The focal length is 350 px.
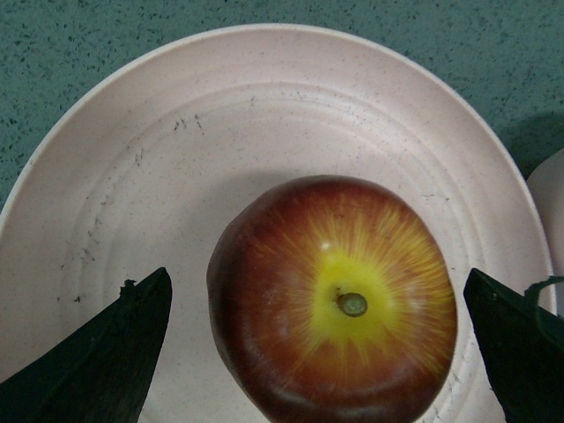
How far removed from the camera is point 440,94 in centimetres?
16.0

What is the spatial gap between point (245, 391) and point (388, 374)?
36mm

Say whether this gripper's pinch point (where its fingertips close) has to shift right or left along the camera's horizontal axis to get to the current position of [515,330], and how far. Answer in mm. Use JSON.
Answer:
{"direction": "right", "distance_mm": 44}

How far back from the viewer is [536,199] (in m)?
0.167

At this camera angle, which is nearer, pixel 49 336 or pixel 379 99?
pixel 49 336

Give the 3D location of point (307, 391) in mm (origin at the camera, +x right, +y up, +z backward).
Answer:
(6, -43, -85)

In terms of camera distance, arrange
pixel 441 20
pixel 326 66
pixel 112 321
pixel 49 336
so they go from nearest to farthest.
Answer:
pixel 112 321
pixel 49 336
pixel 326 66
pixel 441 20

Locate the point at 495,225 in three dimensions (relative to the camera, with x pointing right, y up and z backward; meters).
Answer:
(0.100, -0.004, -0.164)

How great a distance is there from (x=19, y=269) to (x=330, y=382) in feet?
0.380

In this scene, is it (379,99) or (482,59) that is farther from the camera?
(482,59)

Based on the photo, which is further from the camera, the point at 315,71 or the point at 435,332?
the point at 315,71

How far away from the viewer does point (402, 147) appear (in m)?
0.171

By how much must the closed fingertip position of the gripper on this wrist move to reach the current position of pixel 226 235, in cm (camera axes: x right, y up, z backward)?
(-2.7, 1.3, -0.3)

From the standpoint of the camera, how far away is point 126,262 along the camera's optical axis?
0.479ft

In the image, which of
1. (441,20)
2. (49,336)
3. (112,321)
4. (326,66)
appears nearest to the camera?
(112,321)

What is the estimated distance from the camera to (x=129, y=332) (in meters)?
0.077

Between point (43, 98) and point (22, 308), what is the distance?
9.4cm

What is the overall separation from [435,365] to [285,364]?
0.125 ft

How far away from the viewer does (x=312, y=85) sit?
16.3 centimetres

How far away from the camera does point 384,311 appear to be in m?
0.090

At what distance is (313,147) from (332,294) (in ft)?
0.308

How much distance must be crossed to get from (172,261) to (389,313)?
96 millimetres

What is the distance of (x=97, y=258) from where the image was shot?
0.467 feet

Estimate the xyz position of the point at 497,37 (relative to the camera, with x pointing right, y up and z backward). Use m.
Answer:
(0.127, 0.106, -0.206)

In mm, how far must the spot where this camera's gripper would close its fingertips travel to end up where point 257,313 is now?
22

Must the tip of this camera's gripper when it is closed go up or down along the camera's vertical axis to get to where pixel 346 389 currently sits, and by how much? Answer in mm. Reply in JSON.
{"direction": "down", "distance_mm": 24}

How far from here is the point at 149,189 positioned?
15.1 centimetres
